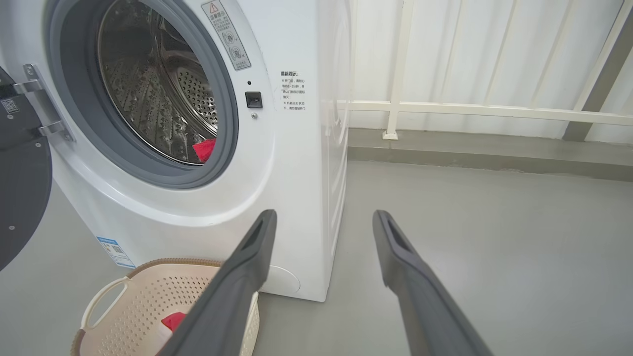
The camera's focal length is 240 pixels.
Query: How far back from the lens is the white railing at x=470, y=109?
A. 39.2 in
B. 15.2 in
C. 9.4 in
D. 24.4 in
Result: A
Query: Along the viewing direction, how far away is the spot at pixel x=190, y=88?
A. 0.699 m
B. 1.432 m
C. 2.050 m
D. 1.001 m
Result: A
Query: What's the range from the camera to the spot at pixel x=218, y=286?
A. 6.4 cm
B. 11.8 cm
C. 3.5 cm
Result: A
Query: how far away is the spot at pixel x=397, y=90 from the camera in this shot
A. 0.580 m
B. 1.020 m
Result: B
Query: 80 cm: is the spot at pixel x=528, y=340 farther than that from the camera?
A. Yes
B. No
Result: B
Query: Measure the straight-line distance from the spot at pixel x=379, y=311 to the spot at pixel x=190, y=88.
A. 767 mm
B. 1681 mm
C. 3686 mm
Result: A
